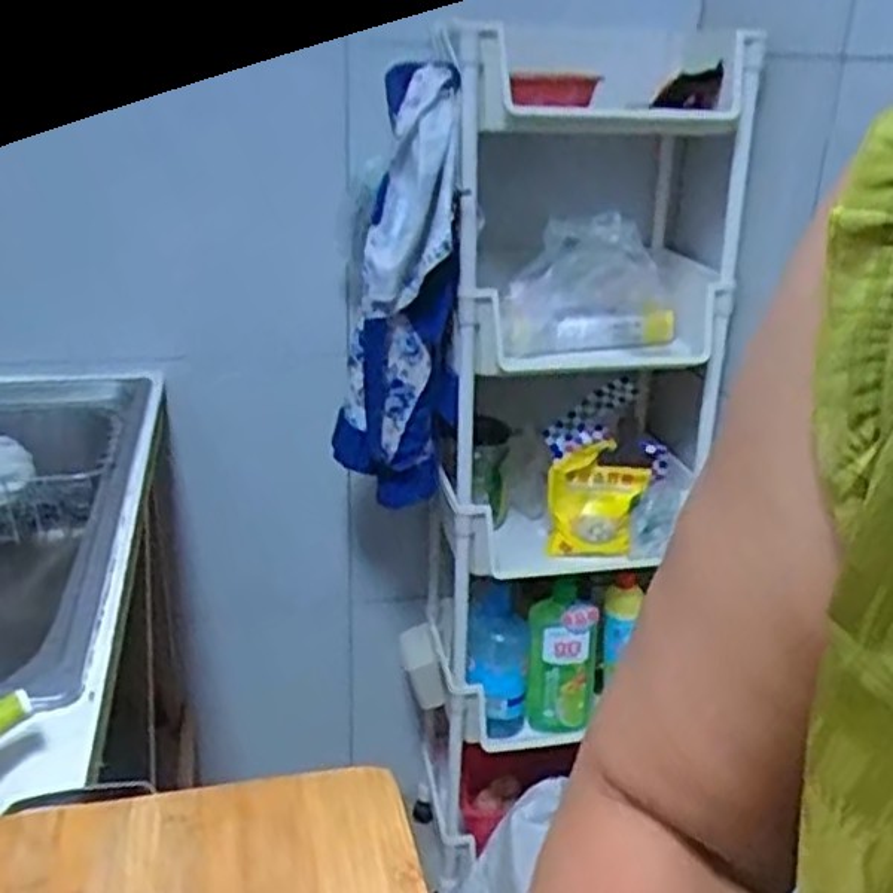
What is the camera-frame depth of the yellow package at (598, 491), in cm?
126.5
